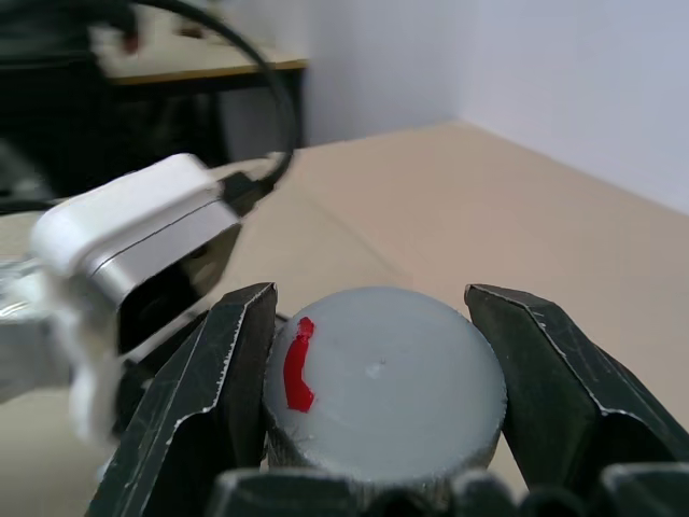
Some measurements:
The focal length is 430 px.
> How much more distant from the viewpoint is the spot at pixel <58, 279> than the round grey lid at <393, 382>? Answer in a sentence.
Relative to the camera, the spot at pixel <58, 279> is deeper than the round grey lid at <393, 382> by 0.036 m.
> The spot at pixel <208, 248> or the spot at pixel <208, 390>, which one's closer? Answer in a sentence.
In this photo, of the spot at pixel <208, 390> and the spot at pixel <208, 248>, the one closer to the camera is the spot at pixel <208, 390>.
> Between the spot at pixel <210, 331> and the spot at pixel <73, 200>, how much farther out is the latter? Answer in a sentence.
The spot at pixel <73, 200> sits deeper in the scene than the spot at pixel <210, 331>, by 0.036 m.
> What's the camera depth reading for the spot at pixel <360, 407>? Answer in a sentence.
From the viewpoint of this photo, the spot at pixel <360, 407> is 0.074 m away.
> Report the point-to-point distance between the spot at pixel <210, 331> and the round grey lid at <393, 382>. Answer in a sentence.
The actual distance between the spot at pixel <210, 331> and the round grey lid at <393, 382> is close to 0.034 m.
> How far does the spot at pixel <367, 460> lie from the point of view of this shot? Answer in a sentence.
Looking through the camera, the spot at pixel <367, 460> is about 0.068 m away.
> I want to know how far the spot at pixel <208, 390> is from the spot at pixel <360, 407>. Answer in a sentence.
The real-world distance between the spot at pixel <208, 390> and the spot at pixel <360, 407> is approximately 0.027 m.
